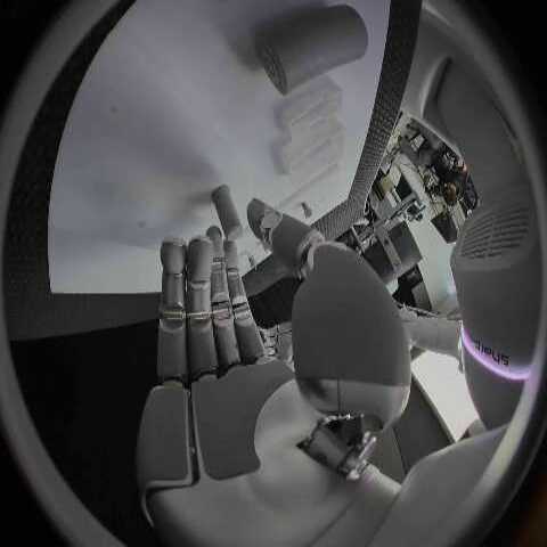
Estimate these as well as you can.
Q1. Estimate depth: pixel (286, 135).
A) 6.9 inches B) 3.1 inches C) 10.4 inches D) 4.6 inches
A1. D) 4.6 inches

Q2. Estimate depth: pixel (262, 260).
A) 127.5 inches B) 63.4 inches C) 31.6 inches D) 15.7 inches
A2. D) 15.7 inches

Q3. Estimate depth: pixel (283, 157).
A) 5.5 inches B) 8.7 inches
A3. A) 5.5 inches

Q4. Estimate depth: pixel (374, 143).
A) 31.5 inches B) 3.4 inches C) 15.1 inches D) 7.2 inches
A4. D) 7.2 inches

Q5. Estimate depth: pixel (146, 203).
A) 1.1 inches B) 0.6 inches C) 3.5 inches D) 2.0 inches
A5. C) 3.5 inches

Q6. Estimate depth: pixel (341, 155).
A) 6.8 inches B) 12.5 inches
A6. A) 6.8 inches

